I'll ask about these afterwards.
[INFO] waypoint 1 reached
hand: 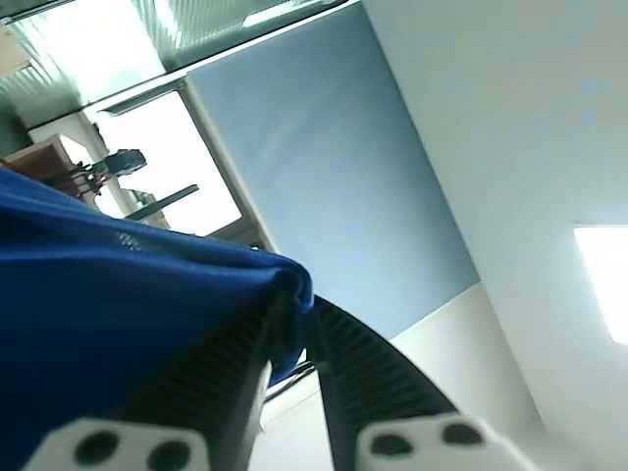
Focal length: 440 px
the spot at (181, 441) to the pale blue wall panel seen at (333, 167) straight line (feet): 8.3
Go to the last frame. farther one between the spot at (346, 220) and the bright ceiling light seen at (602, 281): spot at (346, 220)
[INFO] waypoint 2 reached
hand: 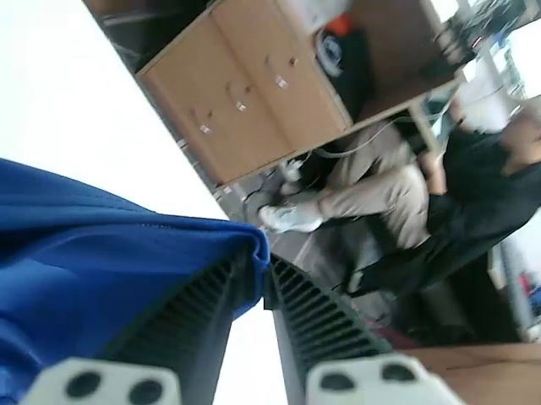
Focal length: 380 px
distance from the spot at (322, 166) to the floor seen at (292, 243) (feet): 1.4
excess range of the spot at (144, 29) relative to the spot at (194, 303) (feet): 5.1
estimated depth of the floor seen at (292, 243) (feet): 6.3
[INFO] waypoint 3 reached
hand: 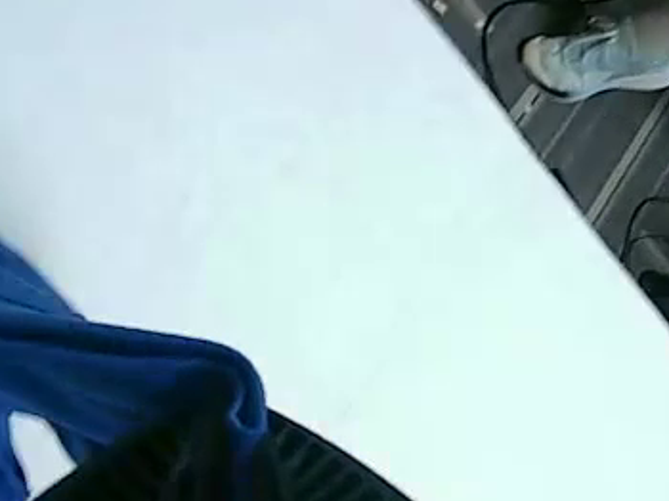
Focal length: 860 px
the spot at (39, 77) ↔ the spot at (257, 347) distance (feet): 0.5
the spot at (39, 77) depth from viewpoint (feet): 1.1
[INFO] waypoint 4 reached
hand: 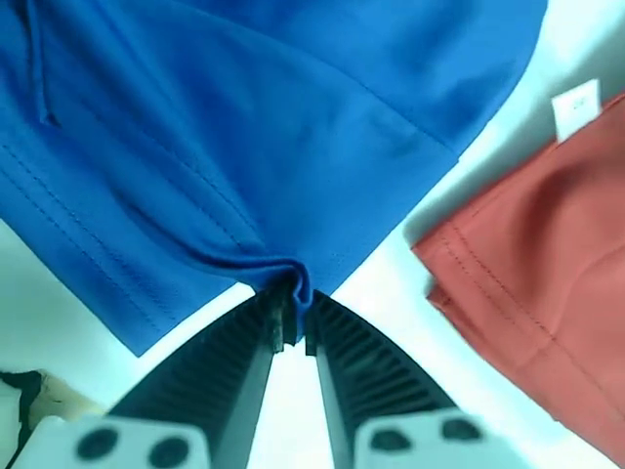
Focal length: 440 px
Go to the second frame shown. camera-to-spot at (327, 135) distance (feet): 4.4
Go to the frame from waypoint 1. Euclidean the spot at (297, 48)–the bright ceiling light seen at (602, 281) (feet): 6.2
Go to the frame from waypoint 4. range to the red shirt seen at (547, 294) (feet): 0.5
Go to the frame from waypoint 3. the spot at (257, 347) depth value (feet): 1.2
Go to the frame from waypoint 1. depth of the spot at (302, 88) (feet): 8.2
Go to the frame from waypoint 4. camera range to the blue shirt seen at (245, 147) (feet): 0.5
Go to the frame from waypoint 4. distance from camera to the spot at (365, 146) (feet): 0.5
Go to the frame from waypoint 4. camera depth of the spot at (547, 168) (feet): 0.5
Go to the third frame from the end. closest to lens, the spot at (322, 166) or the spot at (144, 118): spot at (144, 118)
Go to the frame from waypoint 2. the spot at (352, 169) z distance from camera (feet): 5.7
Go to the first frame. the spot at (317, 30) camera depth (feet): 8.2
